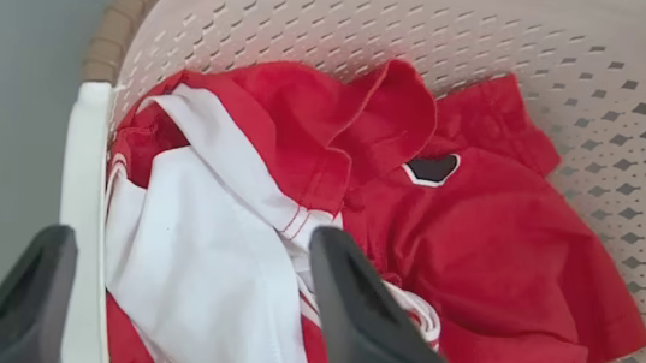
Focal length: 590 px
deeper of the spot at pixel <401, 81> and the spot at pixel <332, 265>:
The spot at pixel <401, 81>.
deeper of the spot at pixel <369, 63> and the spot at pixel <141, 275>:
The spot at pixel <369, 63>.
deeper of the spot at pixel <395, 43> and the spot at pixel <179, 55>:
The spot at pixel <395, 43>.
